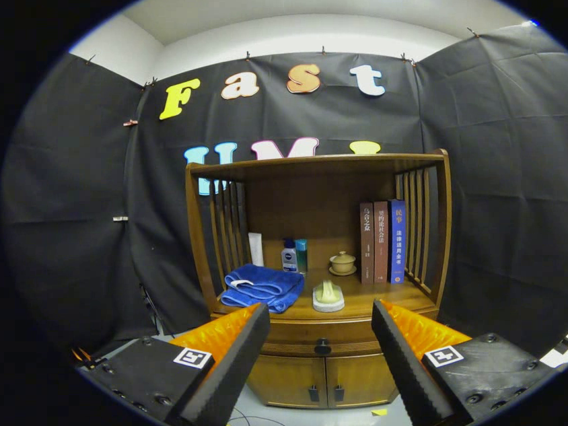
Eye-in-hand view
Question: Measure the straight-line distance from the closed wooden drawer at pixel (x=303, y=333) to point (x=505, y=268).
Answer: 85.0 cm

Question: Find the distance between point (x=465, y=233) and point (x=449, y=173).
Answer: 70.2 cm

Question: How far apart are point (x=274, y=277) and point (x=289, y=296) in real space, point to point?
Answer: 7.1 cm

